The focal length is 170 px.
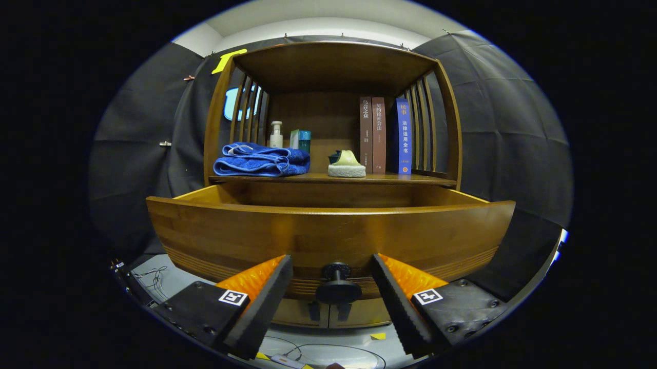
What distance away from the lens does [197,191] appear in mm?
233

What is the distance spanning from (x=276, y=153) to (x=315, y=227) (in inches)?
9.30

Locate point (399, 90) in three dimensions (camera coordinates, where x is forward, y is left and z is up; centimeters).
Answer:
(50.6, -26.2, 45.1)

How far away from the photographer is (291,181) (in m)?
0.288

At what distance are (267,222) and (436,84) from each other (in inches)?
52.06

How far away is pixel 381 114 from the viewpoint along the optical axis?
437mm

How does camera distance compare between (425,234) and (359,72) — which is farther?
(359,72)

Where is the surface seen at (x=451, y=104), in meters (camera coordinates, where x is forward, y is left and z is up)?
(0.255, -0.270, 0.224)

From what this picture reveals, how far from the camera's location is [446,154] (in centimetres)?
80.6

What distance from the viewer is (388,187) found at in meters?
0.419

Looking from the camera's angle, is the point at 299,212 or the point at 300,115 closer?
the point at 299,212

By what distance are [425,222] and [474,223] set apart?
0.265ft

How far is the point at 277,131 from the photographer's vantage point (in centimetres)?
49.5

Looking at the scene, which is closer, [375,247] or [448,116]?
[375,247]

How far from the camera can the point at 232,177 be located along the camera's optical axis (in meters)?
0.288

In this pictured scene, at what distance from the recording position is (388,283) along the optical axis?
0.093 metres

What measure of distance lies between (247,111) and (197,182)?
0.894 metres
